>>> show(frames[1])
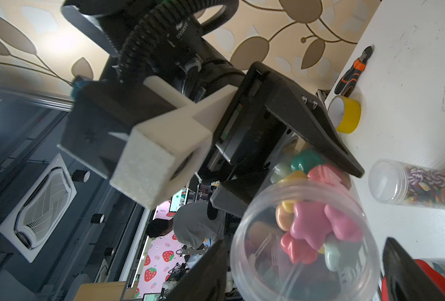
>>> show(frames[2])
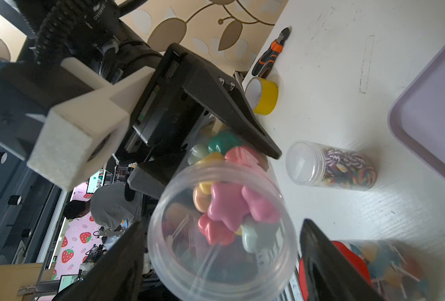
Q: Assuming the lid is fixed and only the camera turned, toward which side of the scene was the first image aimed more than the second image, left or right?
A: Left.
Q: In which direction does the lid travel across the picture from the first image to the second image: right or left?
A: Left.
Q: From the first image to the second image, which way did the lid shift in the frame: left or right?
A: Left.
